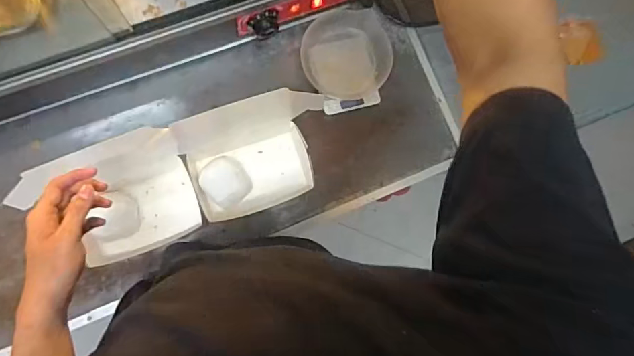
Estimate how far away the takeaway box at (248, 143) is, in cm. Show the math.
Endpoints: (177, 148), (325, 99)
Physical span ≈ 25.7 cm
Span in the image = √((325 − 177)² + (148 − 99)²) = 156 px
Focal length ≈ 430 px
Depth = focal length × physical span / span in the image = 430 × 25.7 / 156 = 70.8 cm
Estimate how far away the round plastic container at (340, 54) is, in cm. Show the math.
Endpoints: (299, 54), (393, 54)
Physical span ≈ 16.5 cm
Span in the image = 393 − 299 = 94 px
Depth = focal length × physical span / span in the image = 430 × 16.5 / 94 = 75.5 cm
